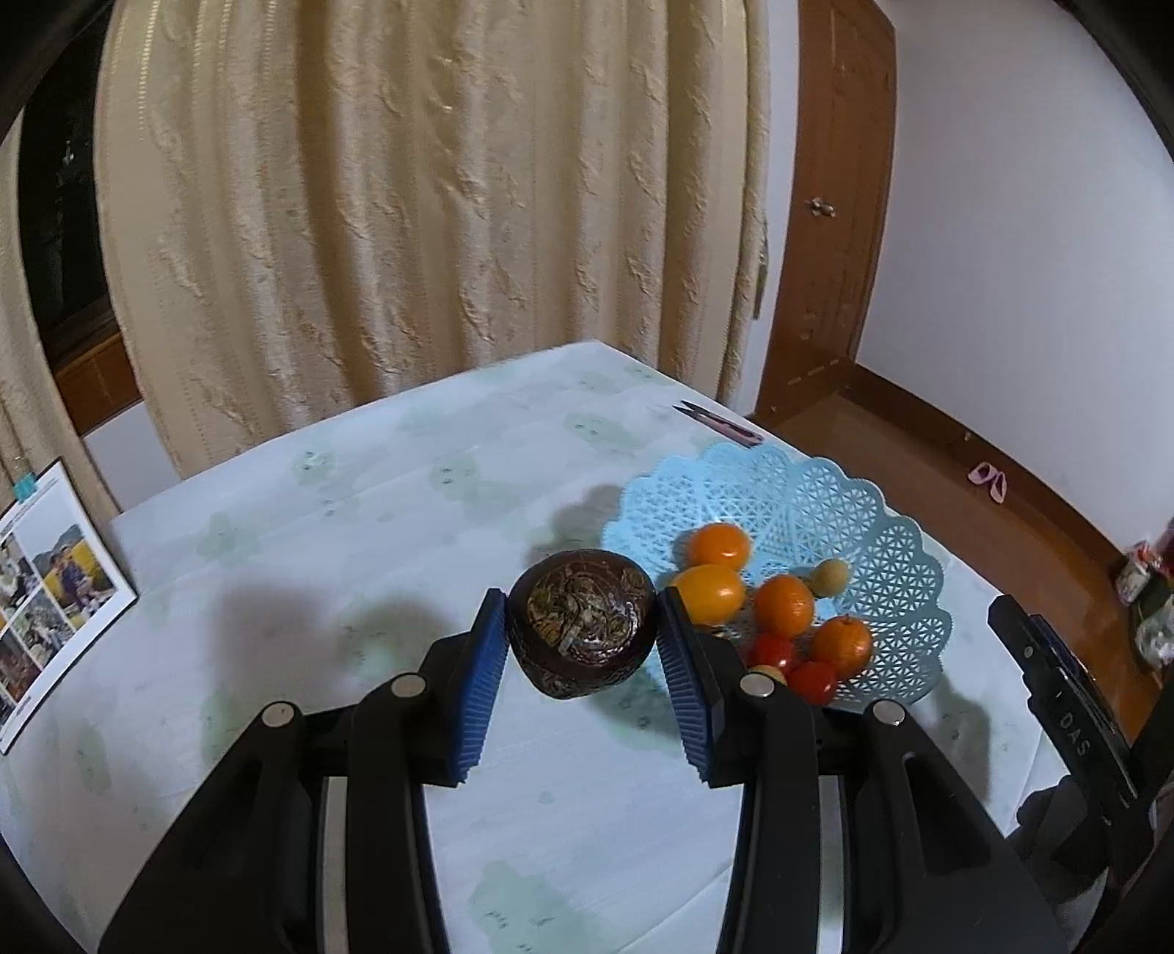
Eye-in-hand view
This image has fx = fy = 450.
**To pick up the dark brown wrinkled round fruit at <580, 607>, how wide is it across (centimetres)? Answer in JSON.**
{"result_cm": 3.7}

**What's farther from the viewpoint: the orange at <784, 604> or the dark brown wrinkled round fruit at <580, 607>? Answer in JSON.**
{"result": "orange"}

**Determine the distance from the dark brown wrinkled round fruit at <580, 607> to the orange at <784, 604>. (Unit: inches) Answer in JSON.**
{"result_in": 6.7}

